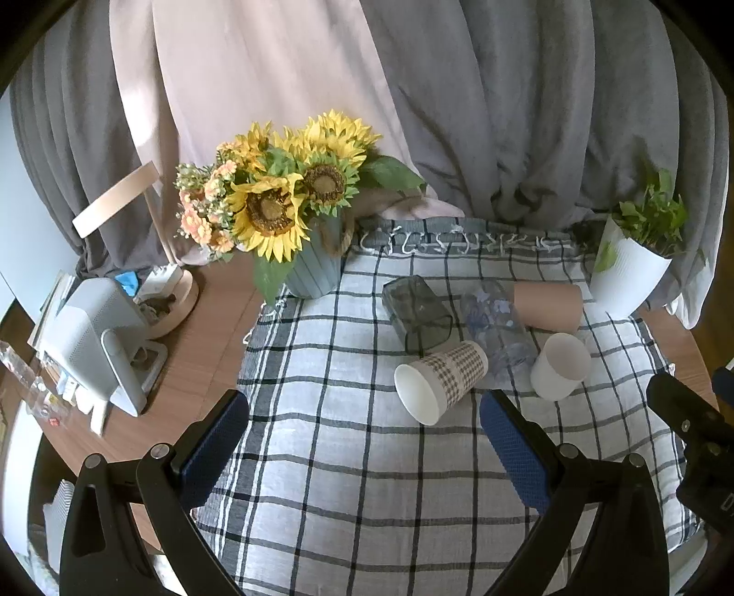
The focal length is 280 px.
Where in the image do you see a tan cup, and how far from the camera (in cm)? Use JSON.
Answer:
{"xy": [548, 306], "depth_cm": 32.5}

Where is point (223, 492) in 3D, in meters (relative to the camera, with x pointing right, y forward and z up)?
(-0.162, 0.246, -0.208)

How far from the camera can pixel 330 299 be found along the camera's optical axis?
17.24 inches

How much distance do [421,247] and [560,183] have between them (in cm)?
27.8

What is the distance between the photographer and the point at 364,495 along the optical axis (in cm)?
24.3

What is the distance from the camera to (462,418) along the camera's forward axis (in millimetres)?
286

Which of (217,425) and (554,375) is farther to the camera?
(554,375)

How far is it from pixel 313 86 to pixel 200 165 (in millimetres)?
238

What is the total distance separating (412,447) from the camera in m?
0.273

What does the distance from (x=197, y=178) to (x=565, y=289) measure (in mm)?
488

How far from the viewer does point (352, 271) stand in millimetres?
477

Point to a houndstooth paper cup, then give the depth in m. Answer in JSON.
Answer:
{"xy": [441, 383], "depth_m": 0.255}

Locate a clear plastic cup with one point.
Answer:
(498, 333)

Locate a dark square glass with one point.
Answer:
(416, 315)

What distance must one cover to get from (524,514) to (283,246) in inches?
14.85

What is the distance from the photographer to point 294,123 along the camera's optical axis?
36.8cm

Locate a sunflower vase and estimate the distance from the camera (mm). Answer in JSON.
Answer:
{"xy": [312, 266], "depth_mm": 387}

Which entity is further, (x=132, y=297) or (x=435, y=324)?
(x=132, y=297)

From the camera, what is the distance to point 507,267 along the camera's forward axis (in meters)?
0.445

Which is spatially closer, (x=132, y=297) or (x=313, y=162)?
(x=313, y=162)

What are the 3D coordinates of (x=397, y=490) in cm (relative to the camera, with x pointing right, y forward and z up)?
(3.4, 24.3, -18.1)

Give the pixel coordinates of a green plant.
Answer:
(631, 271)

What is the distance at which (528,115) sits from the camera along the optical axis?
0.308 m
